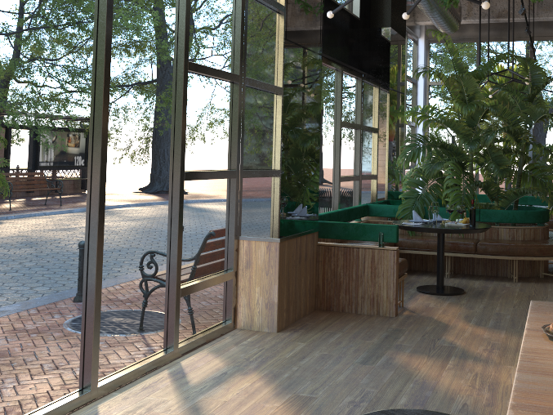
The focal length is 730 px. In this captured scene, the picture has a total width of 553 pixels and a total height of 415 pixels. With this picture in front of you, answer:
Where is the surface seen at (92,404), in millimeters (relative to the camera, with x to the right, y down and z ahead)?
(-1060, 1132, 4461)

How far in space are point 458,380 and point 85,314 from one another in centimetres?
246

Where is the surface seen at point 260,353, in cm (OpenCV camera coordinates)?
(-11, 107, 559)

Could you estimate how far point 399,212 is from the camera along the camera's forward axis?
9.47 metres

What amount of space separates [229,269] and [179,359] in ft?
3.55

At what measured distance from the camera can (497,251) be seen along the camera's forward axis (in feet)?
28.9

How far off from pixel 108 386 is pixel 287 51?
3022 mm

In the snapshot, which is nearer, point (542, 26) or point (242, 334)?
point (242, 334)

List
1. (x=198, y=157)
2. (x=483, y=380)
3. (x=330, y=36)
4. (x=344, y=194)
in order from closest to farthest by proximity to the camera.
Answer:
(x=483, y=380), (x=198, y=157), (x=330, y=36), (x=344, y=194)

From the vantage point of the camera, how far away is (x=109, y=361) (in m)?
4.75

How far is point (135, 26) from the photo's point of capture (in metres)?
4.74

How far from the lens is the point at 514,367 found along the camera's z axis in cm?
529

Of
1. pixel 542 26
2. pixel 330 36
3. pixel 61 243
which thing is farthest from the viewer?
pixel 542 26

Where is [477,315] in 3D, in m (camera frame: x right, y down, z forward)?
(1.91, 1.02, 6.97)

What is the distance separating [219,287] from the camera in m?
6.16

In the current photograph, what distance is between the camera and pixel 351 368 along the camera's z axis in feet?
17.1

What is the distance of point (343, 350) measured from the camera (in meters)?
5.70

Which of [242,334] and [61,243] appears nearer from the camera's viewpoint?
[61,243]

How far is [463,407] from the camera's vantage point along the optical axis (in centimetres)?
445

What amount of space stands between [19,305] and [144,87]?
1673 millimetres

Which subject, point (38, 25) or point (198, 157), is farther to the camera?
point (198, 157)

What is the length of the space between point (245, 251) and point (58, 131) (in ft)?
8.21

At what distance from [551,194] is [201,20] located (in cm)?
664
